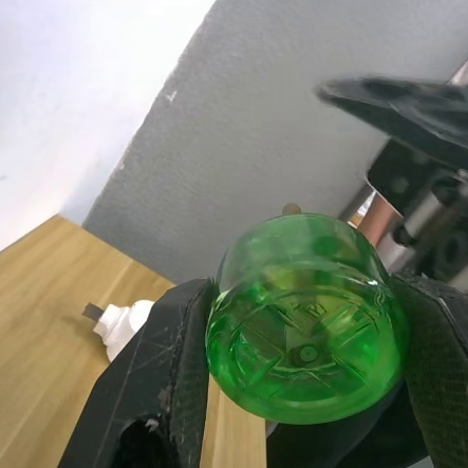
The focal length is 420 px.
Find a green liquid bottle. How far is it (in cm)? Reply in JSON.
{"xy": [307, 333], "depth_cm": 8.8}
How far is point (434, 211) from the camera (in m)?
0.15
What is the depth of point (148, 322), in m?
0.08
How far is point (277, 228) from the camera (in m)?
0.10
